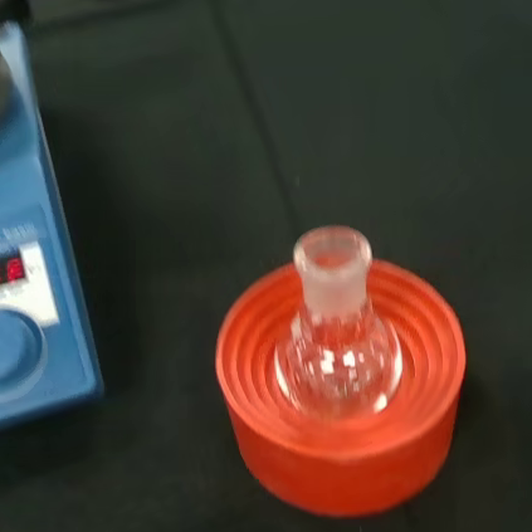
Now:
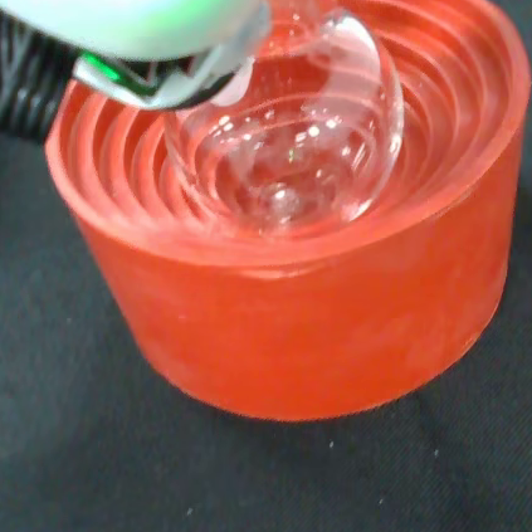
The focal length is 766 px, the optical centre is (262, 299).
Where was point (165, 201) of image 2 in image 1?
[271, 394]
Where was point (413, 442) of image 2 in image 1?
[403, 531]
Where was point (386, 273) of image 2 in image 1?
[396, 458]
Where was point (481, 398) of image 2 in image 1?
[438, 507]
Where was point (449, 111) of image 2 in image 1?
[425, 357]
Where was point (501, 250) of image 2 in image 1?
[450, 430]
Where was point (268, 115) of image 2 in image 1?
[334, 362]
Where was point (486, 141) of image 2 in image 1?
[444, 388]
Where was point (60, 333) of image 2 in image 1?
[199, 456]
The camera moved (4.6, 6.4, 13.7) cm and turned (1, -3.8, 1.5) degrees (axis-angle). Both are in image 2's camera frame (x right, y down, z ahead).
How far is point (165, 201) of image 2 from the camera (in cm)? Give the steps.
Same point in image 1: (271, 394)
Lens distortion: small
Without the rotation = (271, 394) rotated by (-1, 3.8, -1.5) degrees = (325, 407)
Shift in y = 407 - 201 = 206 px
Pixels from centre = 407 - 299 = 108 px
Depth = (focal length * move down - pixels from centre * move ahead) / shift = (766 * 6.4 - 108 * 13.7) / 206 = (4902.4 - 1479.6) / 206 = 3422.8 / 206 = 16.6 cm
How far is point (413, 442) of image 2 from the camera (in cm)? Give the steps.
Same point in image 1: (403, 531)
Lens distortion: small
Without the rotation = (403, 531) rotated by (-1, 3.8, -1.5) degrees = (464, 545)
Shift in y = 545 - 442 = 103 px
Pixels from centre = 545 - 299 = 246 px
Depth = (focal length * move down - pixels from centre * move ahead) / shift = (766 * 6.4 - 246 * 13.7) / 103 = (4902.4 - 3370.2) / 103 = 1532.2 / 103 = 14.9 cm
